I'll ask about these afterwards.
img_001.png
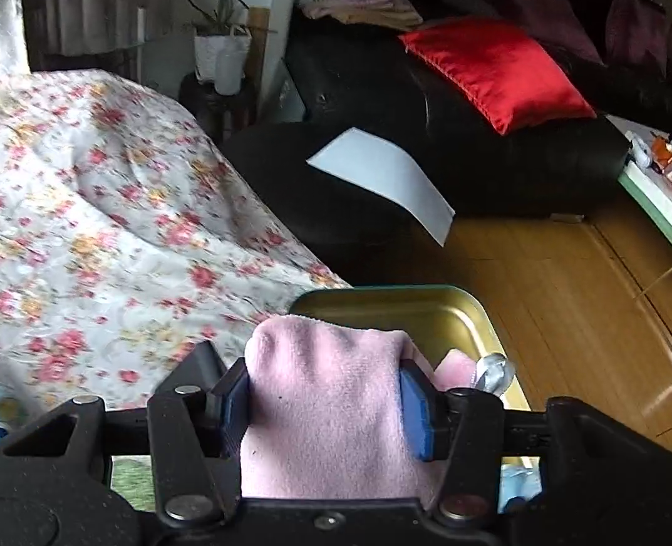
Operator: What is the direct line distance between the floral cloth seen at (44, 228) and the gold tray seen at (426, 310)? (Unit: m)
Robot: 0.402
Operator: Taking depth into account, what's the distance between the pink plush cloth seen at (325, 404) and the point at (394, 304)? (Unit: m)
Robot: 0.339
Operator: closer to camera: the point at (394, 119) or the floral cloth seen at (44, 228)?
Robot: floral cloth seen at (44, 228)
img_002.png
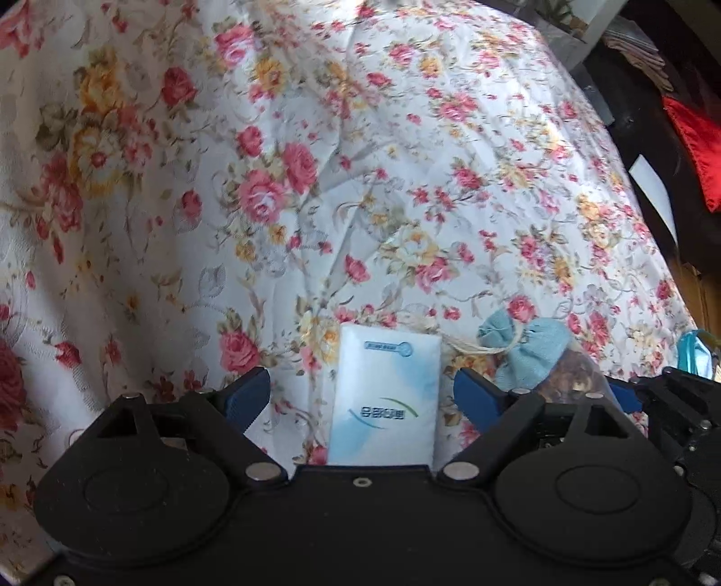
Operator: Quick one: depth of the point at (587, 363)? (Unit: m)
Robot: 0.147
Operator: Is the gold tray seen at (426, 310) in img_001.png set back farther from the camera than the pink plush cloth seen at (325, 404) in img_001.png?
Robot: Yes.
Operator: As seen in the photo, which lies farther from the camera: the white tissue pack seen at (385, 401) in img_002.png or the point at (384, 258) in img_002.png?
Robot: point at (384, 258) in img_002.png
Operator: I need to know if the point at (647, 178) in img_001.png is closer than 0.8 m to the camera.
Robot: No.
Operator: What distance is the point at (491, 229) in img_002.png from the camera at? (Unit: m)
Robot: 0.221
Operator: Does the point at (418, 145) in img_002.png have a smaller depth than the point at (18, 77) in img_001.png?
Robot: Yes.
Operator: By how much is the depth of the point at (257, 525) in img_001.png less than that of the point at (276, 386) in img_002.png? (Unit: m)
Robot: 0.101
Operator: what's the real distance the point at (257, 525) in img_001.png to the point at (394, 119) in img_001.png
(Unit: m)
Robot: 0.940
